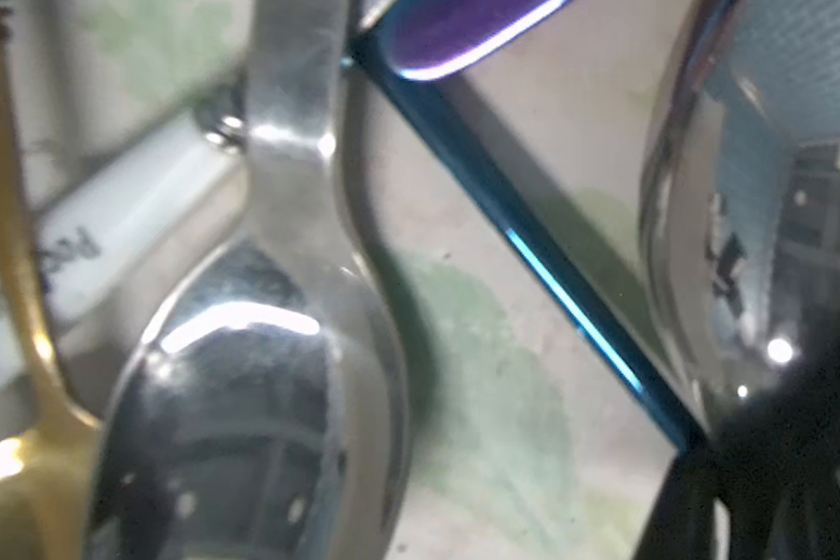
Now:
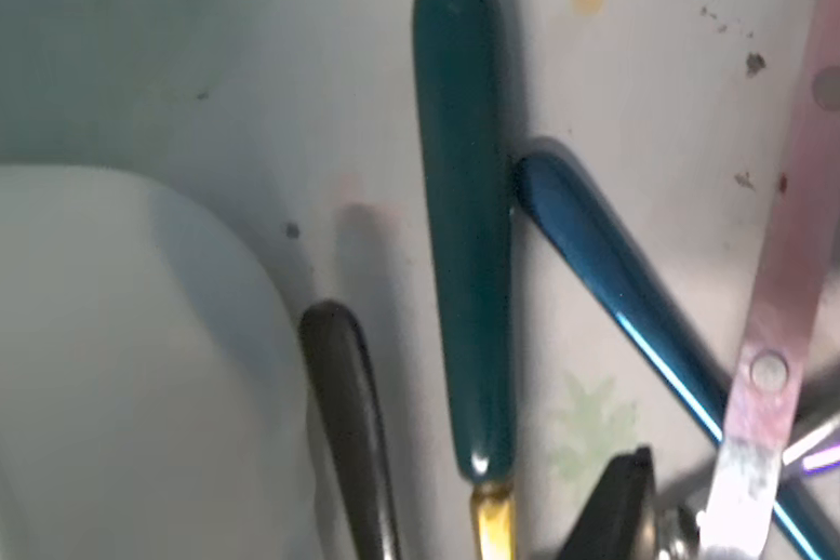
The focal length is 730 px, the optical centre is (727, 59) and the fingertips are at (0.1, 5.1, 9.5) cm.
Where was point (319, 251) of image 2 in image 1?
out of view
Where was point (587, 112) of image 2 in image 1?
out of view
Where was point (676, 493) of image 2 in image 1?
[239, 59]
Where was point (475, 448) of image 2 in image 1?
out of view
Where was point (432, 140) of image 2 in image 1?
out of view
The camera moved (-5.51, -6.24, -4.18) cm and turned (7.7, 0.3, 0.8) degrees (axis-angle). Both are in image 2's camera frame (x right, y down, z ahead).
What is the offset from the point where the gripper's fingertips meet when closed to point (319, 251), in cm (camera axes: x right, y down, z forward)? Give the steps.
Match in image 1: out of view, so can't triangulate
Depth by eye ≈ 14.4 cm
Right of the camera ≈ -8.1 cm
Down from the camera ≈ 3.5 cm
Offset = (right, down, depth) - fingertips = (-8.1, 3.5, 14.4) - (0.1, 5.1, 9.5) = (-8.2, -1.6, 4.9) cm
Would closing now pinch that exact spot? no
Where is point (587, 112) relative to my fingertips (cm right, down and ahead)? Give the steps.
Match in image 1: out of view, so can't triangulate
Depth by eye ≈ 13.7 cm
Right of the camera = (x - centre x) × depth / focal length = (587 - 727) × 13.7 / 730 = -2.6 cm
Down from the camera = (y - centre y) × depth / focal length = (112 - 59) × 13.7 / 730 = 1.0 cm
Offset = (right, down, depth) - fingertips = (-2.6, 1.0, 13.7) - (0.1, 5.1, 9.5) = (-2.7, -4.1, 4.2) cm
Would closing now pinch that exact spot? no
